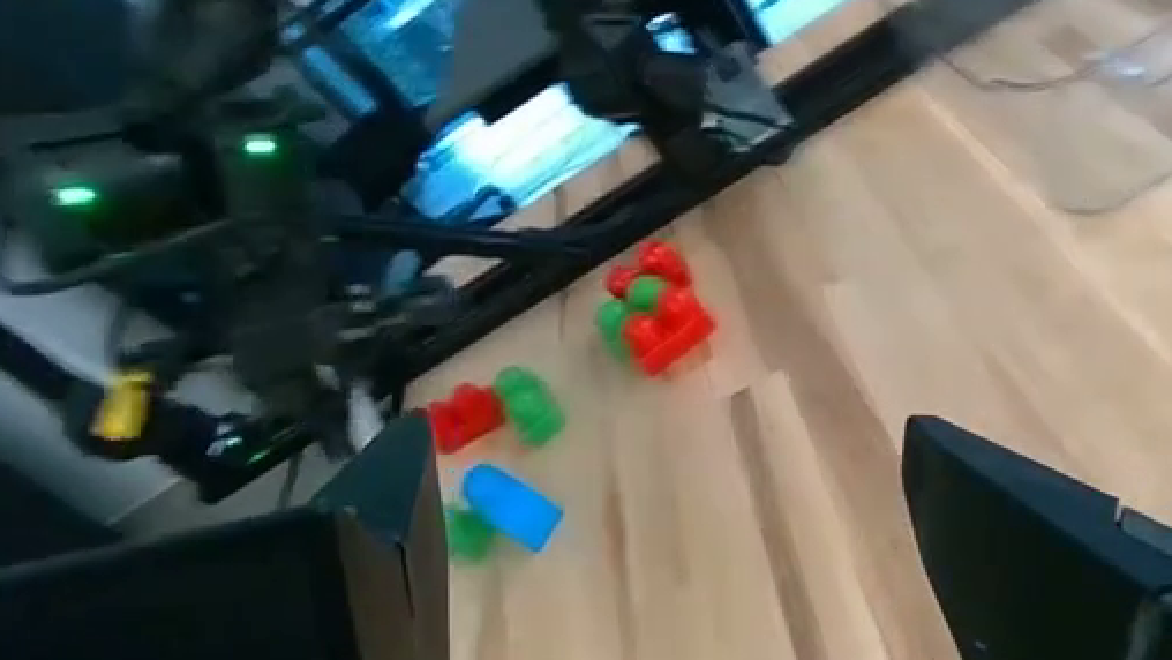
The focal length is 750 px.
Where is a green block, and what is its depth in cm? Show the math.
Pixel: (529, 405)
Opposite edges: (508, 367), (549, 440)
Span in pixels = √((549 − 508)² + (440 − 367)²) = 84 px
Real span ≈ 6.6 cm
Depth = focal length × real span / span in pixels = 750 × 6.6 / 84 = 58.9 cm
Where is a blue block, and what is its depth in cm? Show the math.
Pixel: (515, 508)
Opposite edges: (464, 475), (552, 534)
Span in pixels = √((552 − 464)² + (534 − 475)²) = 106 px
Real span ≈ 7.0 cm
Depth = focal length × real span / span in pixels = 750 × 7.0 / 106 = 49.5 cm
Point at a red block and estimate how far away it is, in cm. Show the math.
Pixel: (663, 335)
Opposite edges: (633, 354), (699, 304)
Span in pixels = √((699 − 633)² + (354 − 304)²) = 83 px
Real span ≈ 6.0 cm
Depth = focal length × real span / span in pixels = 750 × 6.0 / 83 = 54.2 cm
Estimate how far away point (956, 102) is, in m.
0.560
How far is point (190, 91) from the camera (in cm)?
36.5
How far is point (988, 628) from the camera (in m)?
0.082
